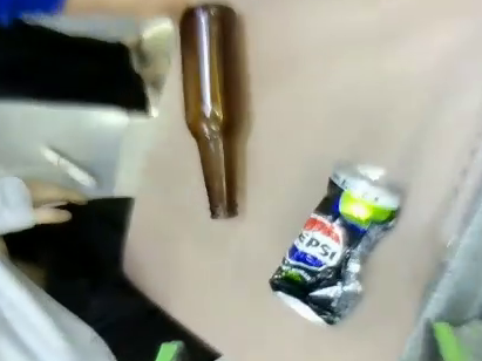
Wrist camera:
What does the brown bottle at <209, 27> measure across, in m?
Around 0.046 meters
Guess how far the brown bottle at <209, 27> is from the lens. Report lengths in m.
Around 0.337 meters
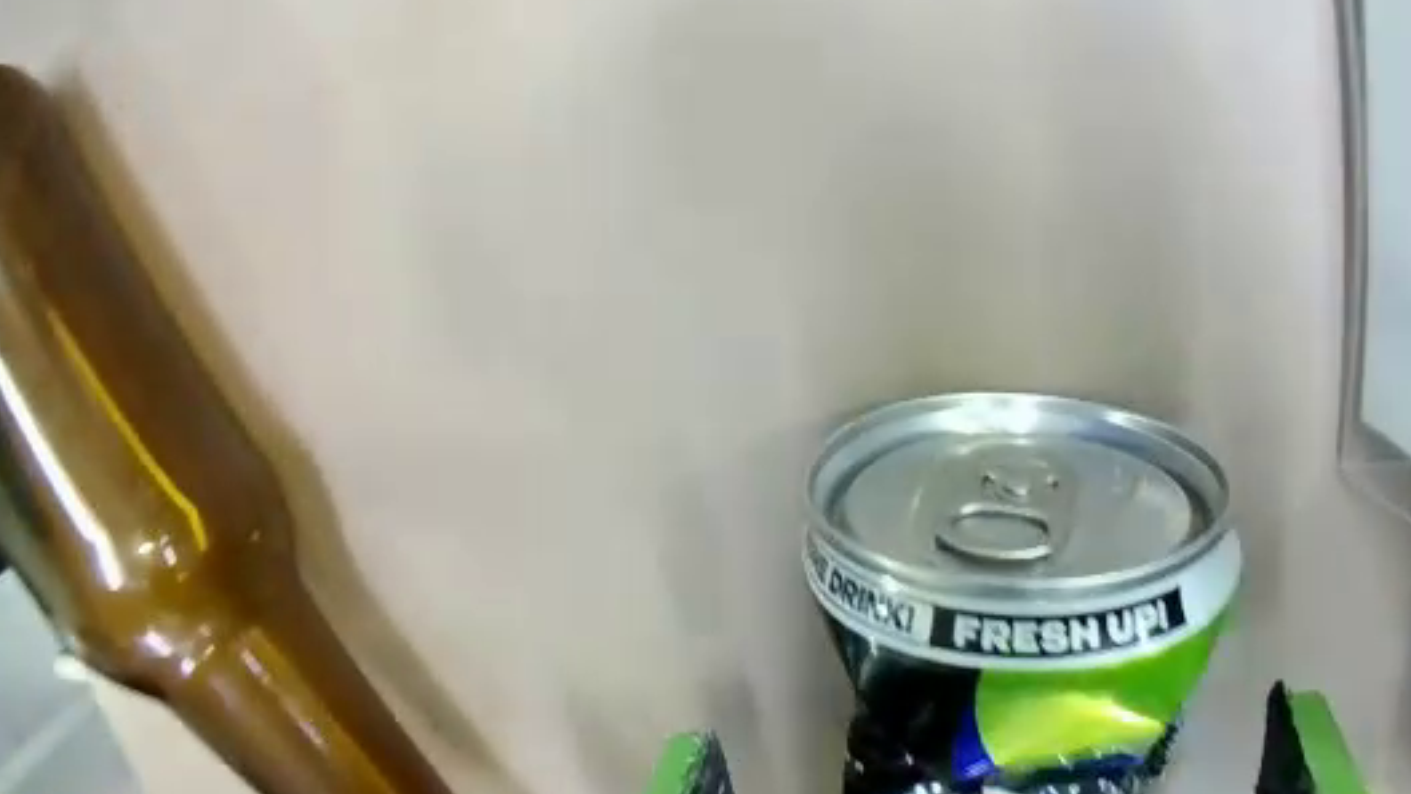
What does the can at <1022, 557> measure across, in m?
Around 0.050 meters
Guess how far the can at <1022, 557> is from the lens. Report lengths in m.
Around 0.103 meters
